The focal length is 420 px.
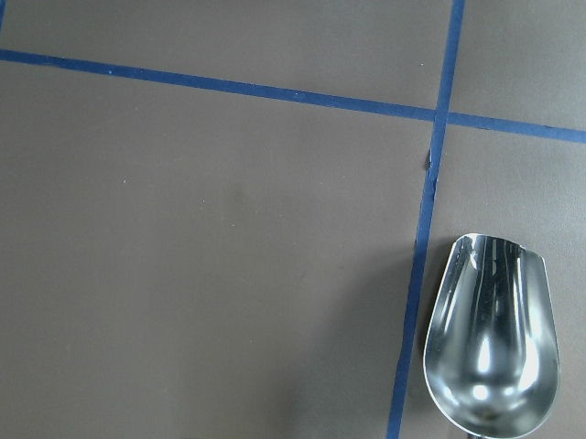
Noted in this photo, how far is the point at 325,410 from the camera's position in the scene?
343 millimetres

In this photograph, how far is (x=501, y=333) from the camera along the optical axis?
12.50 inches

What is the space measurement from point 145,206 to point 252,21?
18.3 centimetres

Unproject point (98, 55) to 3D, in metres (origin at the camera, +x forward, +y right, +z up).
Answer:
(0.370, -0.171, 0.143)

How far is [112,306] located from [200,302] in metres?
0.07

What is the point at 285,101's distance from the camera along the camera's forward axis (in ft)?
1.17

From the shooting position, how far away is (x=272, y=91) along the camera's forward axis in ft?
1.18

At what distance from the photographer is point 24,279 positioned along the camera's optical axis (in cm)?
36.3

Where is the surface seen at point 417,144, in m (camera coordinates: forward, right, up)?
(0.350, 0.102, 0.061)

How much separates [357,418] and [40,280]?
0.951 feet

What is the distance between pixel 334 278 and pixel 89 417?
0.775 ft

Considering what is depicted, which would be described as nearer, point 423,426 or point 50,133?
point 423,426

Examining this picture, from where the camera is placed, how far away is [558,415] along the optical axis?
13.13 inches

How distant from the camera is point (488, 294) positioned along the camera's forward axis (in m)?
0.32

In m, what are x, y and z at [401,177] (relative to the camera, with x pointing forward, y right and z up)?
(0.349, 0.088, 0.033)

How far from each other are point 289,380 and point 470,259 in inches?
6.85

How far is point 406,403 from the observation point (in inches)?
13.40

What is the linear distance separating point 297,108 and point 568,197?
9.13 inches

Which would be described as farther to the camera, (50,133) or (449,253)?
(50,133)

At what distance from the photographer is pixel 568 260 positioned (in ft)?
1.11

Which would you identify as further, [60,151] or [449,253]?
[60,151]
